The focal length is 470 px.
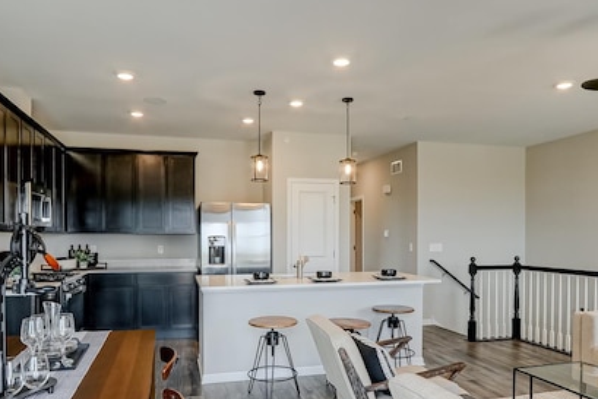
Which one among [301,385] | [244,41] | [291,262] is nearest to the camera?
[244,41]

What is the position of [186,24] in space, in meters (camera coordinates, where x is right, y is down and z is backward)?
(-0.77, -1.19, -3.31)

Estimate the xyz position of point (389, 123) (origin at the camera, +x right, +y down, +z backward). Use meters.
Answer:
(1.16, -0.96, -6.14)

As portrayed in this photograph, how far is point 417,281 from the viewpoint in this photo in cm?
482

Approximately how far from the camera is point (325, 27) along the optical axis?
132 inches

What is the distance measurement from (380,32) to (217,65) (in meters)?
1.41

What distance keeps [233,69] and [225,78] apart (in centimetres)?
24

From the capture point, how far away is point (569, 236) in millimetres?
6784

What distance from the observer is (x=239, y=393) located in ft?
13.1

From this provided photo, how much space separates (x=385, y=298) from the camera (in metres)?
4.88

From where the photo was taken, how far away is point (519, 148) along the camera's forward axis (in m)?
7.69

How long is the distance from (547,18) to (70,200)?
5.72 metres

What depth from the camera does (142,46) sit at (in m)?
3.66

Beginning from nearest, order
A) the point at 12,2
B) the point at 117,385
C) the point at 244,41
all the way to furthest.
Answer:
the point at 117,385 → the point at 12,2 → the point at 244,41

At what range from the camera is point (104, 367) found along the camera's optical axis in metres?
1.98

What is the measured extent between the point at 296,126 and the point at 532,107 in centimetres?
280

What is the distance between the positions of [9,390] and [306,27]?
2.77m

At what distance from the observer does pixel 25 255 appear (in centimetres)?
162

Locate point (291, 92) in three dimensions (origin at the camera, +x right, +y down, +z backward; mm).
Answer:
(-75, -1054, -4785)

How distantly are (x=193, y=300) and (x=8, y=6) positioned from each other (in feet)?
13.6

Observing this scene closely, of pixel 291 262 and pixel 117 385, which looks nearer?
pixel 117 385

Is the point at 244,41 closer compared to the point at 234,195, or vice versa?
the point at 244,41

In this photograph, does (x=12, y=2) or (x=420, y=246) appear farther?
(x=420, y=246)
